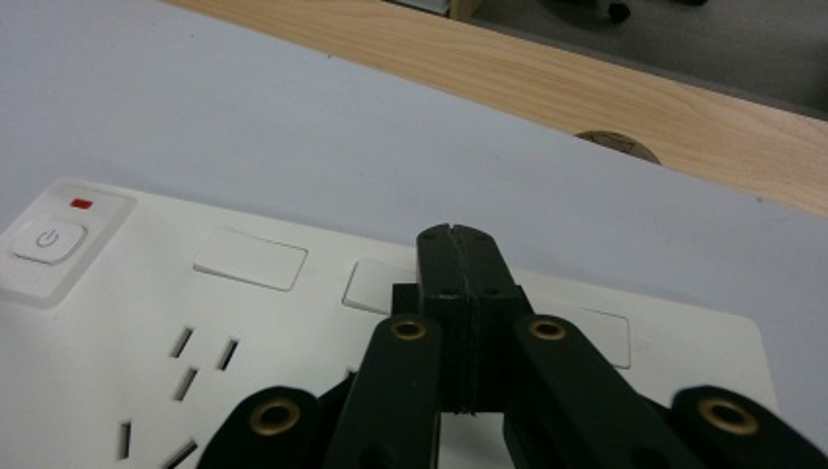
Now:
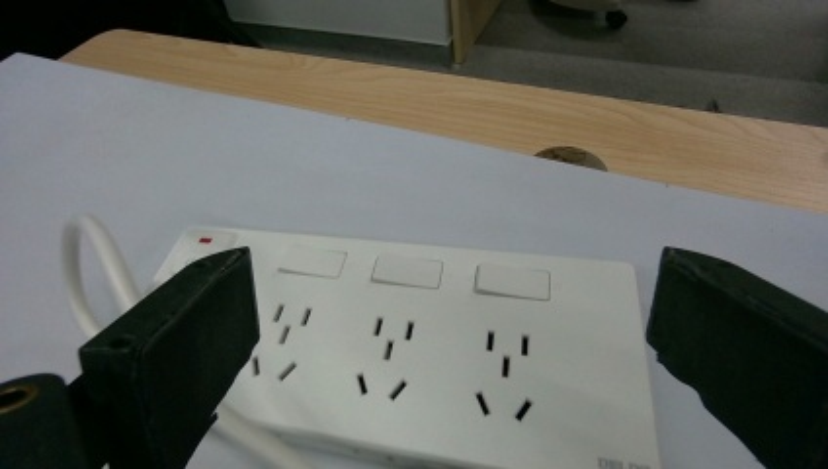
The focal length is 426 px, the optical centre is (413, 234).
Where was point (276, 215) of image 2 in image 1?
[211, 176]
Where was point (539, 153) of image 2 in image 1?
[581, 135]
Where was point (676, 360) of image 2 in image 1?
on the gripper
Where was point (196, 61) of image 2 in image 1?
out of view
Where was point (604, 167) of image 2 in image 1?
[659, 163]
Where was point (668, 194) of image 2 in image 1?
[761, 212]
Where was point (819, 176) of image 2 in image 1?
out of view
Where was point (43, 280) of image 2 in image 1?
out of view
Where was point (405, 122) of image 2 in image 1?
[403, 74]
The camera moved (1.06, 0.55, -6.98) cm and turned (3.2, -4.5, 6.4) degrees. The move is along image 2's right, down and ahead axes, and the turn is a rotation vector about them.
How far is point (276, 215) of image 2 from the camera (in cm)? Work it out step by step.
In image 1: (211, 176)
Lens distortion: small
Corrected for the turn = (211, 176) rotated by (-3.2, 4.5, -6.4) degrees = (248, 222)
Parallax in x = 248 − 276 = -28 px
Pixels from centre = 248 − 413 = -165 px
Depth = (focal length × move right − pixels from centre × move ahead) / parallax = (426 × 1.06 − (-165) × (-6.98)) / (-28) = (451.56 − 1151.7) / (-28) = -700.14 / (-28) = 25.0 cm
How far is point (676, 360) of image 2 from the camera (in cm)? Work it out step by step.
In image 1: it moves with the camera, so can't triangulate
Depth by eye ≈ 8.5 cm
